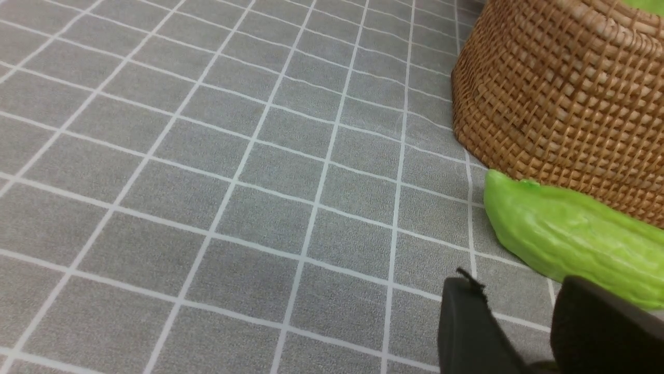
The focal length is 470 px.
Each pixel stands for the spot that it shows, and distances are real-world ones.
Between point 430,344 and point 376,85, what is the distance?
0.703 feet

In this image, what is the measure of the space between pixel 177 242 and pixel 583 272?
0.708ft

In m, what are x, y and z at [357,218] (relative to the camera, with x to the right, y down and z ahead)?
(0.013, 0.015, 0.267)

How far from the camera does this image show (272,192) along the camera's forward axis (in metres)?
0.262

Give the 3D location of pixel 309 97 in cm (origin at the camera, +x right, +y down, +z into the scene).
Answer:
(-1.8, -6.8, 33.3)

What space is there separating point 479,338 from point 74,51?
0.307m

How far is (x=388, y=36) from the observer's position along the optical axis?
17.06 inches

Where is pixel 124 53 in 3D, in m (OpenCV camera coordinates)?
(-0.139, -0.092, 0.310)

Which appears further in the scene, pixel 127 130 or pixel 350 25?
pixel 350 25

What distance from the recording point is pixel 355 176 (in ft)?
0.954

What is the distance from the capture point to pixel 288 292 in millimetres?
222

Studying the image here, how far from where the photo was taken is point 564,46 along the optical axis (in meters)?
0.268

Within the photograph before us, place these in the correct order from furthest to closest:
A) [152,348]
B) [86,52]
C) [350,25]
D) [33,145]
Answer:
[350,25] → [86,52] → [33,145] → [152,348]

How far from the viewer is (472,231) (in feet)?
0.941

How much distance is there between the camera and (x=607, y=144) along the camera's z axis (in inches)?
11.27

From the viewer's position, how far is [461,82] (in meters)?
0.367

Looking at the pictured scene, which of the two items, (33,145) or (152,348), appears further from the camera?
(33,145)

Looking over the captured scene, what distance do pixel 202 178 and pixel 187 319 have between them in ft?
0.275

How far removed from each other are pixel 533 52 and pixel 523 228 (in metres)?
0.109

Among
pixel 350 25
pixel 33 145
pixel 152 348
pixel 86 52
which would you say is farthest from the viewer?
pixel 350 25

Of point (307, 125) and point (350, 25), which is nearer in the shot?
point (307, 125)

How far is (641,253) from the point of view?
0.253m

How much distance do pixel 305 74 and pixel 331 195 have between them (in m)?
0.122
